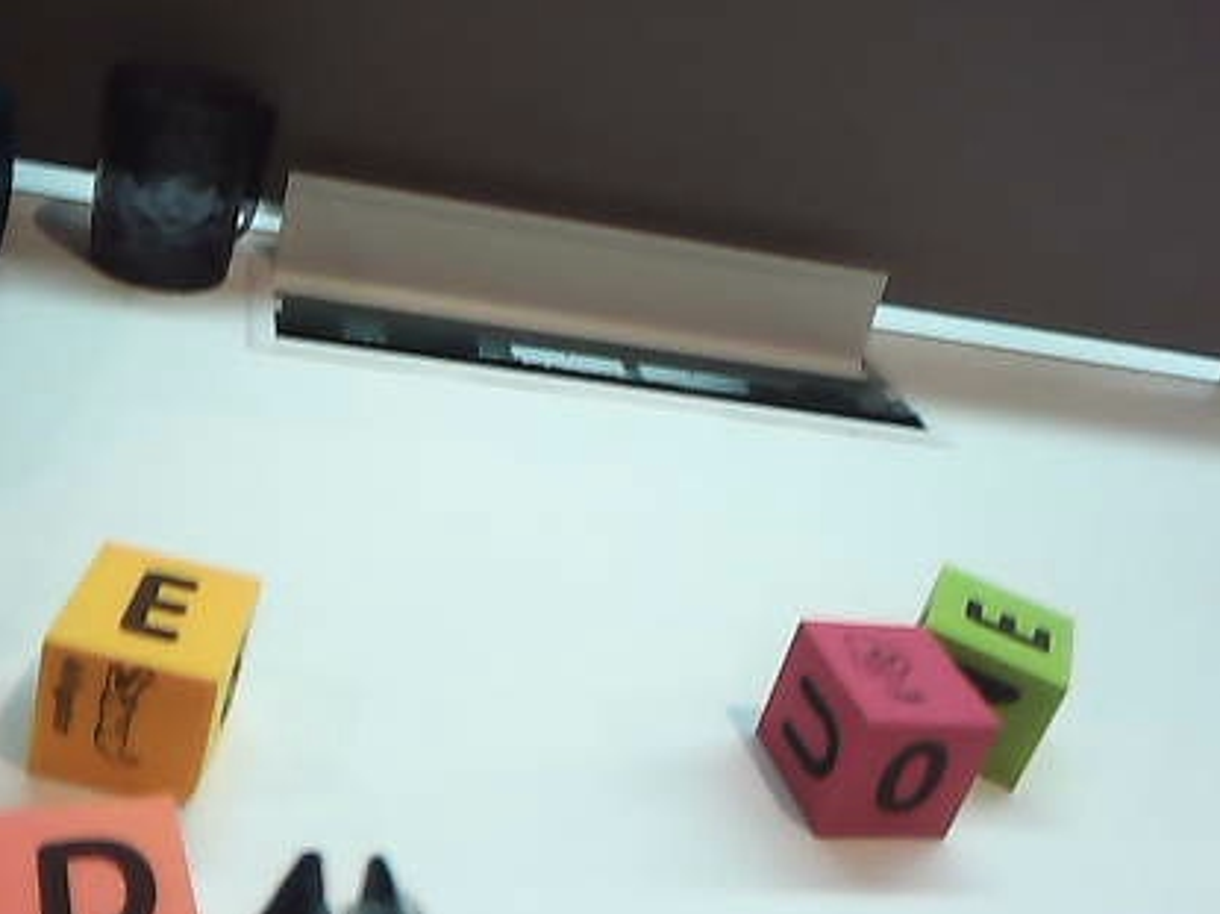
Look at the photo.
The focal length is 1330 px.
1. Should a planner that only sees the right half of the picture be able to grasp the green block located at 1003,636?
yes
2. If you pull the E-topped yellow block located at 139,662 toward the centre of the photo, on which side of it are you, right or left?
right
3. Going by the picture, should the E-topped yellow block located at 139,662 be shifted left or right to make it more off-centre?
left
